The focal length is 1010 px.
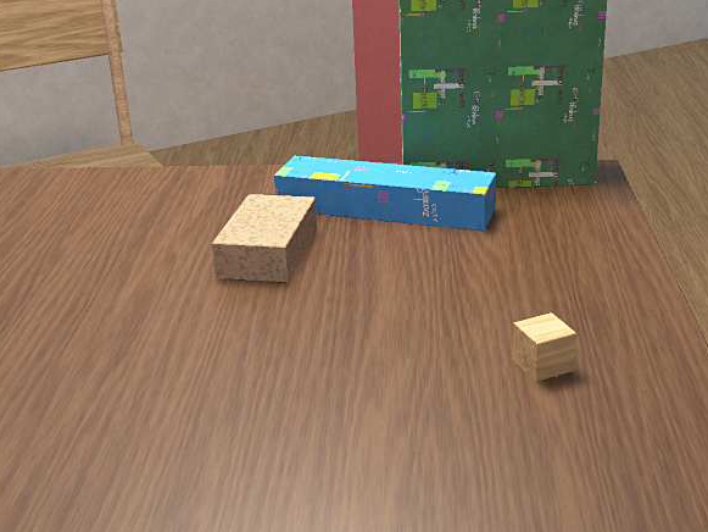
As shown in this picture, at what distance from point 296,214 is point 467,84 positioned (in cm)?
19.7

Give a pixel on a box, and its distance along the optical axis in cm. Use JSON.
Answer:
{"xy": [265, 238], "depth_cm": 76.9}

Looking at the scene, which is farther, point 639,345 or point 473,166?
point 473,166

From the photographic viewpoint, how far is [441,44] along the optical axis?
857mm

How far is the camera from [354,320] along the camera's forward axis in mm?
715

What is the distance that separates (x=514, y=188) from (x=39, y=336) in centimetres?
43.5

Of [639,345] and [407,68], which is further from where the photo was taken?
[407,68]

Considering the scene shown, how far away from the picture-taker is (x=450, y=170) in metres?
0.869

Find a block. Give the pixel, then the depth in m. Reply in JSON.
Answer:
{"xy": [544, 347], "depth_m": 0.625}

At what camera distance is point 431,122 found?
89.0 centimetres

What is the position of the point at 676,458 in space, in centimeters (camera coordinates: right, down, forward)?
(18.1, 10.7, 56.3)

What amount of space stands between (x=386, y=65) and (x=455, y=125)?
2.089 m

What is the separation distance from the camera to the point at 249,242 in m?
0.765

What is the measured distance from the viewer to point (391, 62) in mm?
2923

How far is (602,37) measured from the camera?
0.852m

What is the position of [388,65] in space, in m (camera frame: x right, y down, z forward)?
(0.100, -0.588, 2.927)

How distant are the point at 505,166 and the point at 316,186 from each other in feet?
0.576

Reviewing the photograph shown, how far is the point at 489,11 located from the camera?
2.768 ft
